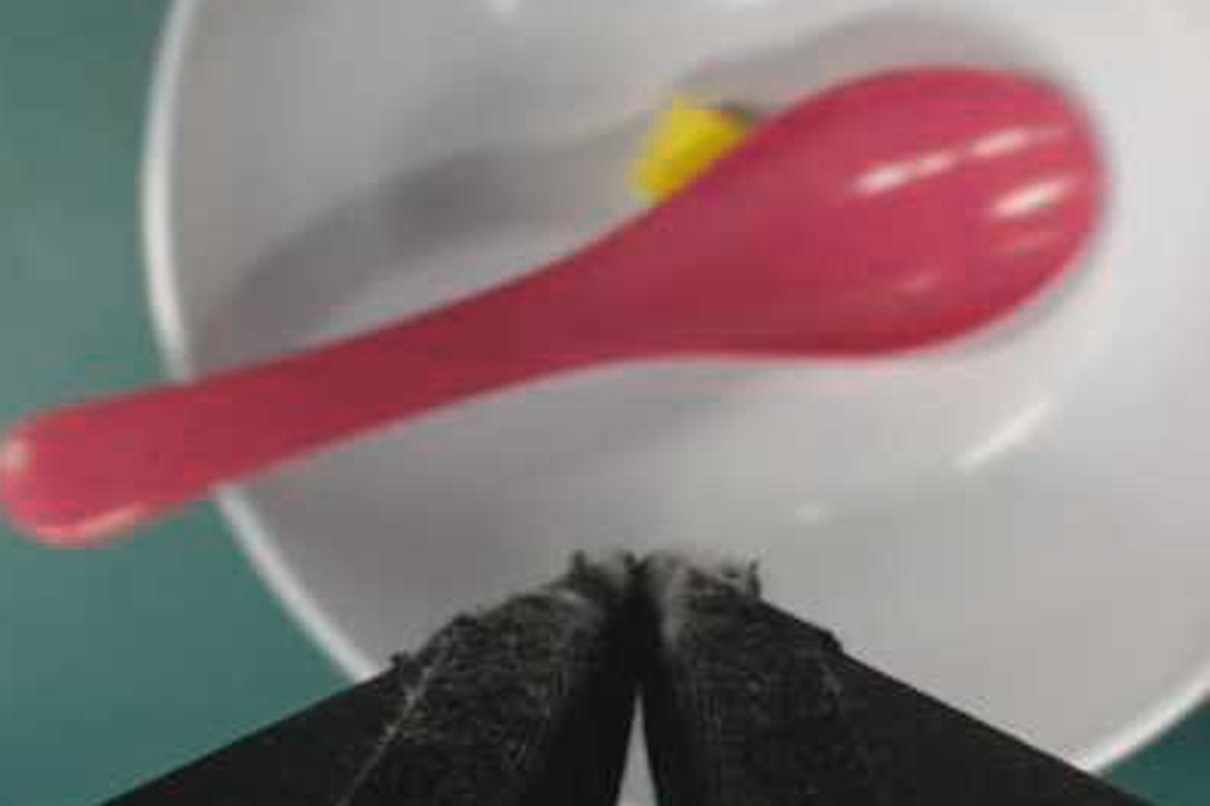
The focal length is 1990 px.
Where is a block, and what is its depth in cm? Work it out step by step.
Position in the image: (685, 145)
Opposite edges: (632, 179), (719, 111)
Size in the image = sqrt((719 - 632)**2 + (179 - 111)**2) = 110 px
Actual size ~ 1.6 cm
Depth = focal length * actual size / size in the image = 1990 * 1.6 / 110 = 28.9 cm
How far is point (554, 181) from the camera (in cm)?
29.6
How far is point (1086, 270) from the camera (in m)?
0.280
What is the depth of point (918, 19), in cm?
28.5
